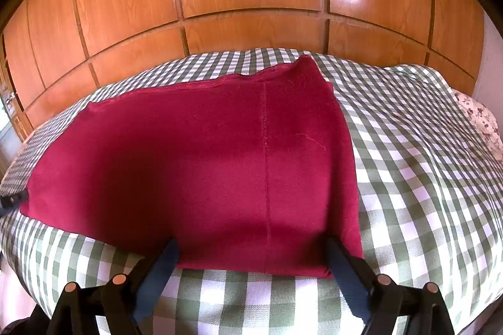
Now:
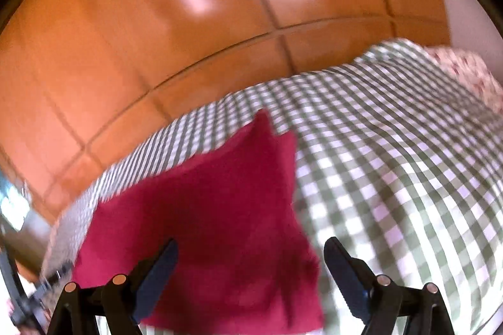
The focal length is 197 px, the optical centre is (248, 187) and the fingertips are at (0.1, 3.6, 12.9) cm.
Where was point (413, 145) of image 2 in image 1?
[428, 142]
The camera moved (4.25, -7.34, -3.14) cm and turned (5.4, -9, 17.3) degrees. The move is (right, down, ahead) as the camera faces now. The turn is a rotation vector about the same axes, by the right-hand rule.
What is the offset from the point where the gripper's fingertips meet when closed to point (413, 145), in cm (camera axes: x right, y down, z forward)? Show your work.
Same point in image 1: (428, 142)
Lens distortion: too large to triangulate
Estimated depth ≈ 18.4 cm
Right of the camera ≈ 21.4 cm
Down from the camera ≈ -5.4 cm
Offset = (right, down, depth) - fingertips = (21.4, -5.4, 18.4) - (0.1, 3.6, 12.9) = (21.3, -9.0, 5.5) cm
If I closed now, would that point be between the fingertips? no
